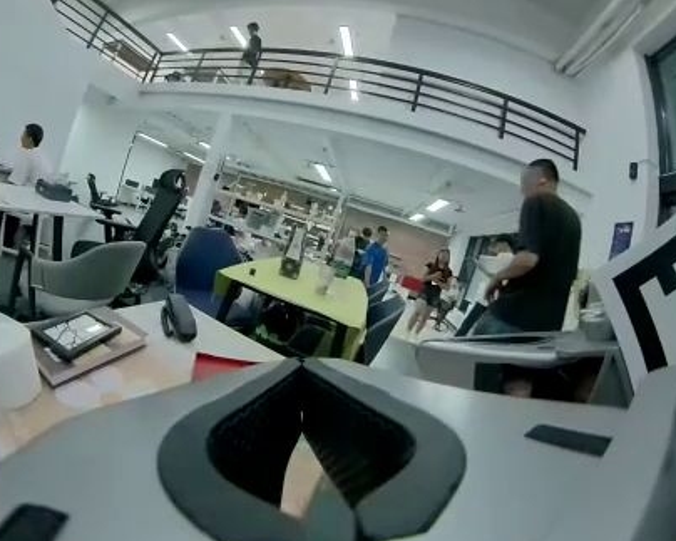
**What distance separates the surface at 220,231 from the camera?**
around 1.46 m

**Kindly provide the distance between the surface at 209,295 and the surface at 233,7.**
around 5.02 m

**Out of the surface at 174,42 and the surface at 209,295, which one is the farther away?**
the surface at 174,42

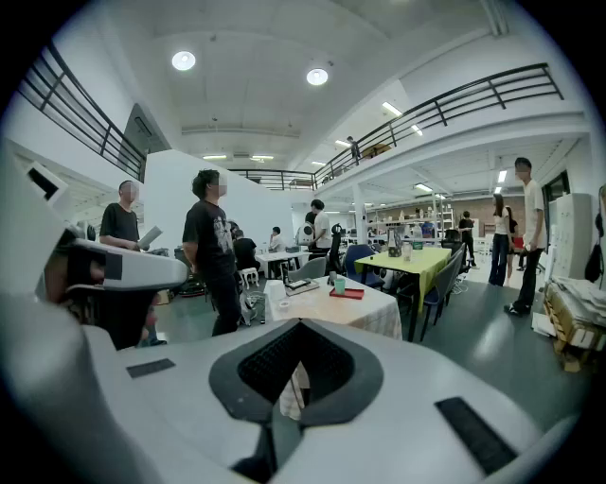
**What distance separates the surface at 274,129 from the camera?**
around 4.52 m

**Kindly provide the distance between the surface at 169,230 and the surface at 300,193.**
around 4.72 m

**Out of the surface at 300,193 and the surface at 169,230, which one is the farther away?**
the surface at 300,193

